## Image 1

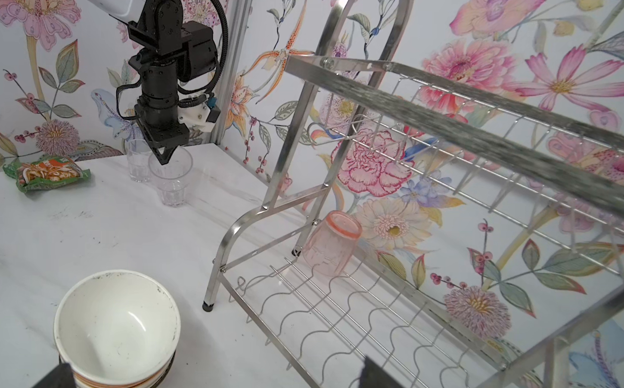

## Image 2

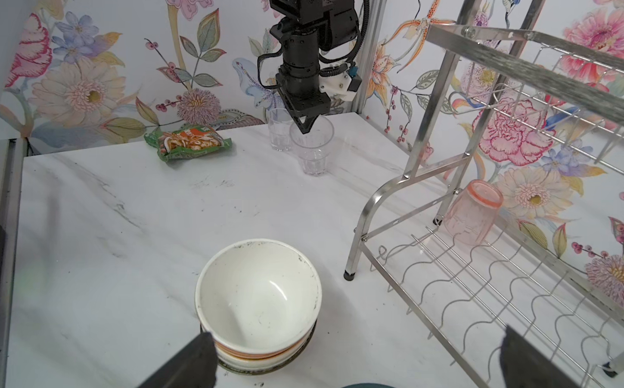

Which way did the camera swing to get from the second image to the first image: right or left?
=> right
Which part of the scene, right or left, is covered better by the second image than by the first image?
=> left
